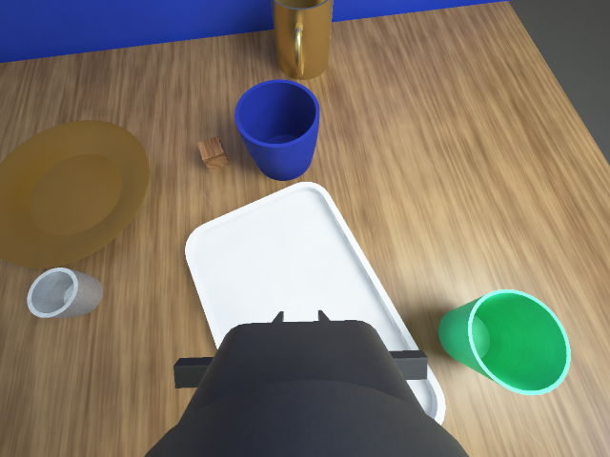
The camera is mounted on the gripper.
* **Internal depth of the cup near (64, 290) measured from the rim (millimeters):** 38 mm
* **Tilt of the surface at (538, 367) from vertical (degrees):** 9°
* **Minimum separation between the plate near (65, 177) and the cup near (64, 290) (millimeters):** 12 mm
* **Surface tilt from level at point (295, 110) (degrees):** 85°
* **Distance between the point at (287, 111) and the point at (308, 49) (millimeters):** 112 mm
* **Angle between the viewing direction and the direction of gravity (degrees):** 20°
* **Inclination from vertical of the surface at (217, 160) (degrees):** 1°
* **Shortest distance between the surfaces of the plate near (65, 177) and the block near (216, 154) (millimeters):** 72 mm
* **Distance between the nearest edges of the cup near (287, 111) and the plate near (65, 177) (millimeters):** 140 mm
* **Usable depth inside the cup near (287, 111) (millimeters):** 87 mm
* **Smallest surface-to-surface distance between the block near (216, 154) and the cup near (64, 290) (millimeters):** 197 mm
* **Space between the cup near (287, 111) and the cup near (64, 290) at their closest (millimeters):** 242 mm
